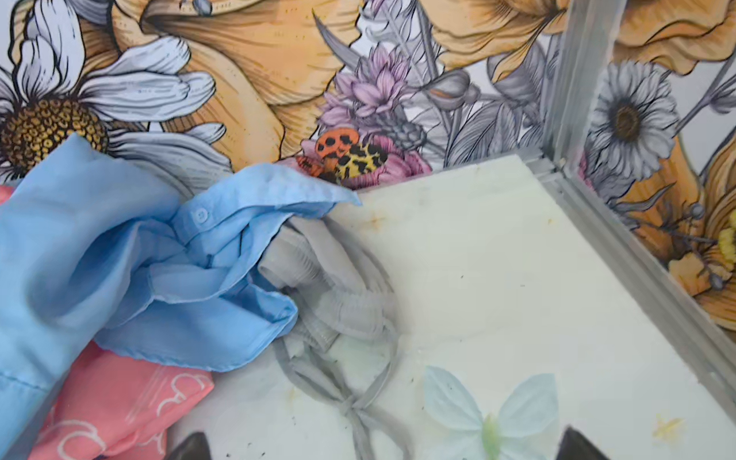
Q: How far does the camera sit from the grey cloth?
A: 12.5 inches
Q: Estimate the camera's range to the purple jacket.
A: not visible
